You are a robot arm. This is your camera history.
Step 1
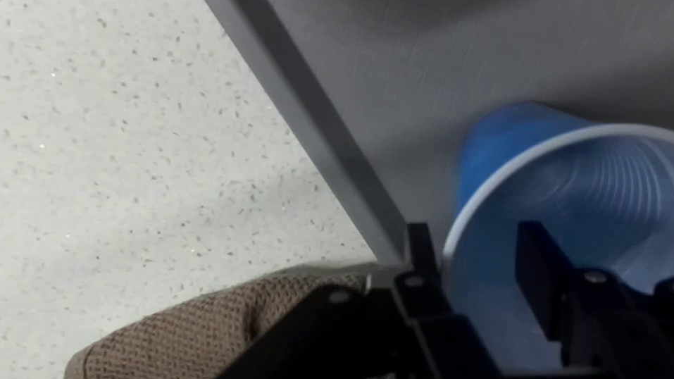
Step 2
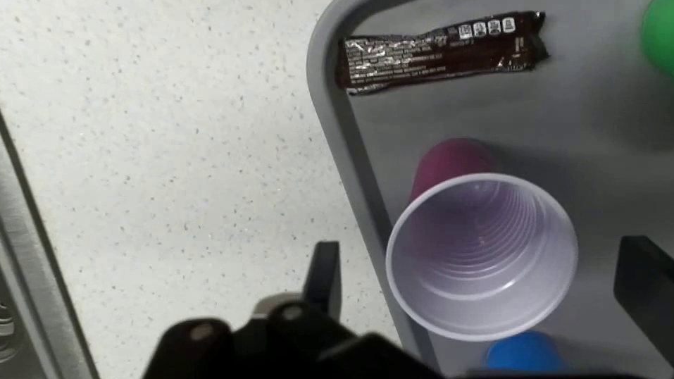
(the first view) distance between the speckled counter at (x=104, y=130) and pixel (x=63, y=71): 32 millimeters.
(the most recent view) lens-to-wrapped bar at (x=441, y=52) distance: 311 millimeters.
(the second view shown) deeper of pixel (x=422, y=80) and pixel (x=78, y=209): Pixel (x=78, y=209).
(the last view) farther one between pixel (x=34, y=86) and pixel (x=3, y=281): Pixel (x=3, y=281).
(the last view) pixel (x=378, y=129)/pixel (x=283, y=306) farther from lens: Pixel (x=378, y=129).
